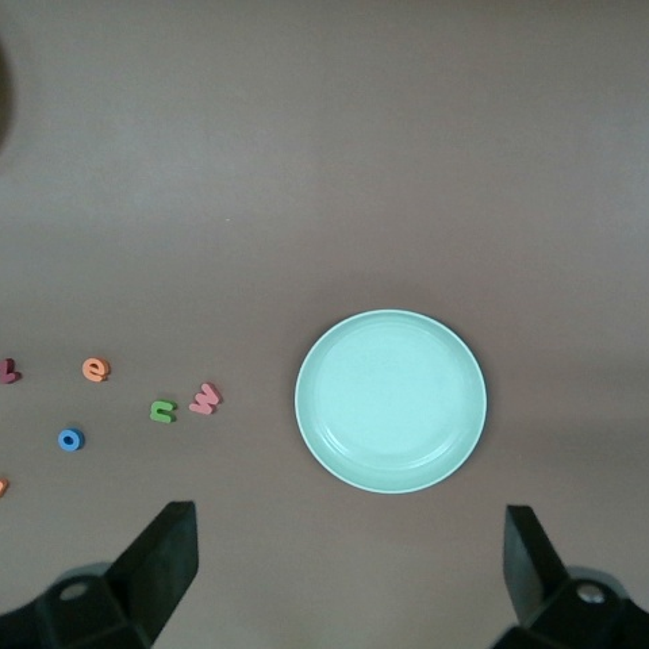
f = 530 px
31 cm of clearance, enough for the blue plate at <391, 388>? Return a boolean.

True

